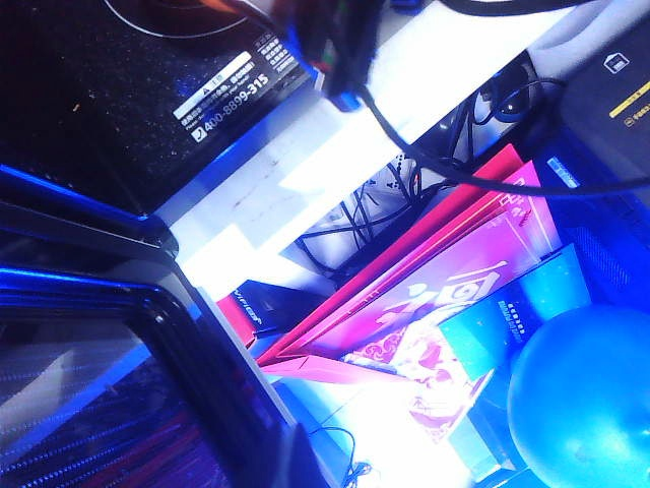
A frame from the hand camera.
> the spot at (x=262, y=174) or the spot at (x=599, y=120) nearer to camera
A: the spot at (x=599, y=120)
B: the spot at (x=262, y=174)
B
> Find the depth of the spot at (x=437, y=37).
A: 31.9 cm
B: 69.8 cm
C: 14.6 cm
A
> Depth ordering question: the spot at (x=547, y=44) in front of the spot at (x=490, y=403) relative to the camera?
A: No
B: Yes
B
